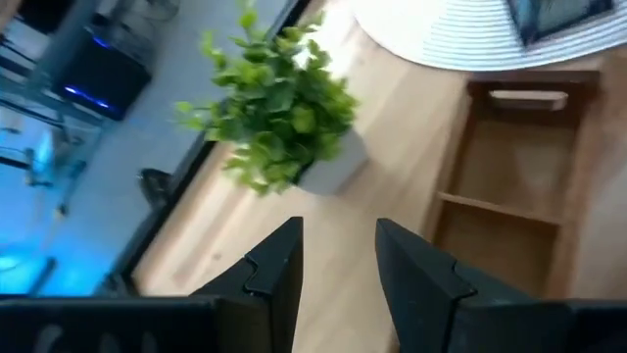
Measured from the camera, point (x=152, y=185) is 0.42 meters away.
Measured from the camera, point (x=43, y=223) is 2.71 meters away.
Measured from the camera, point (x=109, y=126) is 2.66 meters away.
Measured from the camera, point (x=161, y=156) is 2.13 meters away.
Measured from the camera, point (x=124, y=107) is 2.54 meters away.
